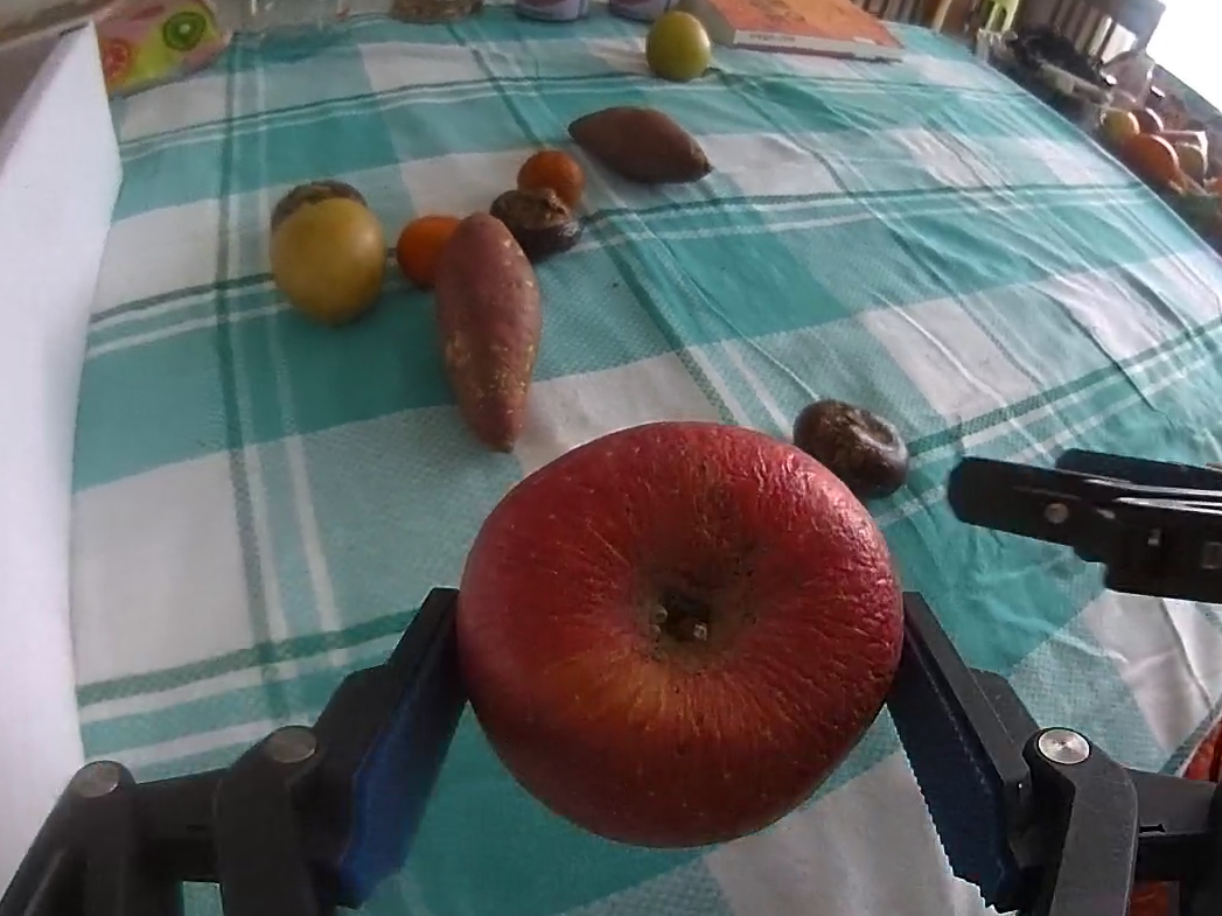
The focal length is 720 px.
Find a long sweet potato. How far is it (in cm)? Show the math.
Position in the image: (483, 280)
Edges: (439, 335), (541, 328)
Apparent span = √((541 - 439)² + (335 - 328)²) = 102 px
Actual span ≈ 3.7 cm
Distance = focal length × actual span / apparent span = 720 × 3.7 / 102 = 26.1 cm
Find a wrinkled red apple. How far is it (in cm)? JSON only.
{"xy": [678, 622], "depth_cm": 8.9}
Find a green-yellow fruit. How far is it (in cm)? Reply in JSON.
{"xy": [328, 249], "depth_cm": 24.4}
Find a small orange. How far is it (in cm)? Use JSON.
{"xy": [419, 249], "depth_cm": 28.1}
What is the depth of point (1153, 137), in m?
0.731
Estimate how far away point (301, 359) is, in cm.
25.6
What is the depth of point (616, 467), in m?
0.095
